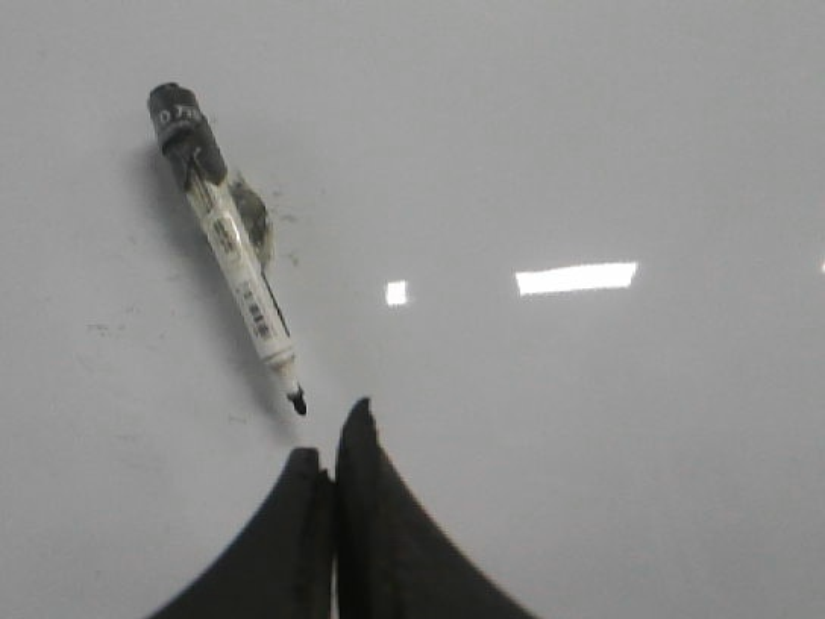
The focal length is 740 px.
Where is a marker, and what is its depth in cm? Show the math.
Position in the image: (225, 248)
Edge pixels: (167, 83), (295, 350)
Span in pixels = √((295 − 167)² + (350 − 83)²) = 296 px
True span ≈ 11.4 cm
Distance = focal length × true span ÷ span in pixels = 740 × 11.4 ÷ 296 = 28.5 cm
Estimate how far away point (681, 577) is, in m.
0.315
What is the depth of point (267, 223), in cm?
30.9
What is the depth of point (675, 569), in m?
0.315
